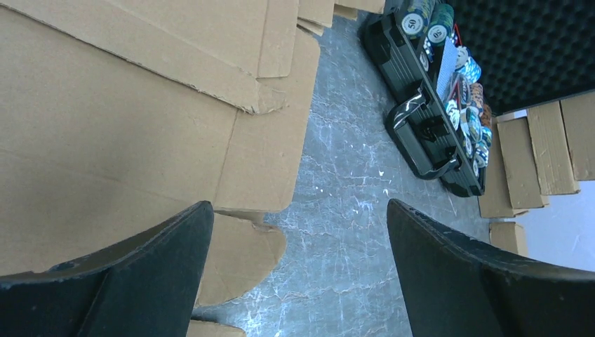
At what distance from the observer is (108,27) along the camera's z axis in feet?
0.56

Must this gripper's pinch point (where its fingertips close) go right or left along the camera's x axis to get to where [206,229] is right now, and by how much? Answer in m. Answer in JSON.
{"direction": "left", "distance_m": 0.042}

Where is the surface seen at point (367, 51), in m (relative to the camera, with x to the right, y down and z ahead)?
(0.087, -0.158, 0.406)

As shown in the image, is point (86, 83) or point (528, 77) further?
point (528, 77)

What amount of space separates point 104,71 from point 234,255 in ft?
0.45

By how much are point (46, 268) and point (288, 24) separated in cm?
23.6

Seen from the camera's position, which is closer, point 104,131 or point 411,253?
point 411,253

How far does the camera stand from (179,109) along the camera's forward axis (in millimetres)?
195

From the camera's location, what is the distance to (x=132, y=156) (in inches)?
6.72

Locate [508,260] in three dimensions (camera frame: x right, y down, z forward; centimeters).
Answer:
(5.2, 2.3, 7.6)

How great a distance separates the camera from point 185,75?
0.20 m

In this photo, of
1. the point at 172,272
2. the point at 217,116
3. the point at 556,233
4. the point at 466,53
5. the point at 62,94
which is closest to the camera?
the point at 172,272

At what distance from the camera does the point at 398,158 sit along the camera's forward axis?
425 mm

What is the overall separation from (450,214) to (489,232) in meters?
0.23

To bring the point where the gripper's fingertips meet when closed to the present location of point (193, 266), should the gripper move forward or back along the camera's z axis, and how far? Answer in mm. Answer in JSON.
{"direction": "back", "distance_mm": 28}

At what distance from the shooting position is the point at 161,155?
0.18m

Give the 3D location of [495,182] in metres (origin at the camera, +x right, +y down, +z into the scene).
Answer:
(0.404, 0.028, 0.632)

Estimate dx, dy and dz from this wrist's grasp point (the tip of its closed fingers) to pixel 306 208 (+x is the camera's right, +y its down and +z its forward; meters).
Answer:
(0.006, 0.017, 0.133)

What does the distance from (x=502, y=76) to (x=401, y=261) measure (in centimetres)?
56.9

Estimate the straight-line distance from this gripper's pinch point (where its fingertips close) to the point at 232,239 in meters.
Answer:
0.08

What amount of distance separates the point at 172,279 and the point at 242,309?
0.444 feet

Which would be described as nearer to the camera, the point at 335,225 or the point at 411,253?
the point at 411,253

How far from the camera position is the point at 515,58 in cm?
51.8

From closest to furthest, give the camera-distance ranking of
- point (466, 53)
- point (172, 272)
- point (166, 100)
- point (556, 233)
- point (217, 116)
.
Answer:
point (172, 272), point (166, 100), point (217, 116), point (466, 53), point (556, 233)

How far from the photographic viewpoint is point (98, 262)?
0.252ft

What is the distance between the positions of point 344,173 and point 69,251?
24.7 centimetres

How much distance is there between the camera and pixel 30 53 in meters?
0.15
